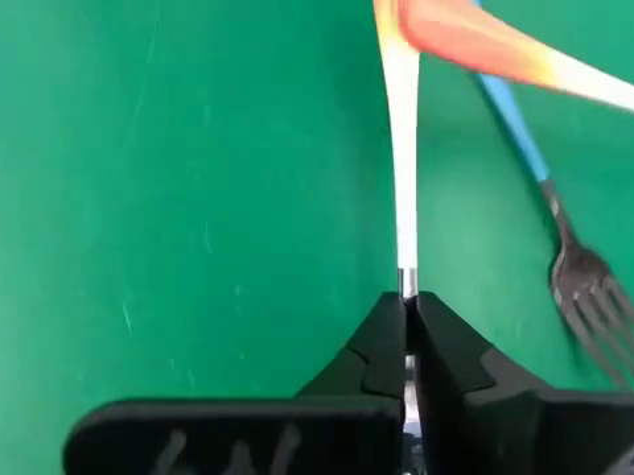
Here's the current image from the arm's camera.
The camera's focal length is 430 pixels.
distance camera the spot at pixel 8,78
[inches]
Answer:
About 7.3 inches.
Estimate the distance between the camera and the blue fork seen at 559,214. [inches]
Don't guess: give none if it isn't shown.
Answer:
About 5.7 inches.
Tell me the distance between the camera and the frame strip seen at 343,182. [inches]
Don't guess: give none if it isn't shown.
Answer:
none
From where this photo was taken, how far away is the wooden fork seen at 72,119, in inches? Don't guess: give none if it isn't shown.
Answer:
none
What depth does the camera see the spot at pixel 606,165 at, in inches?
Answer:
About 5.8 inches.
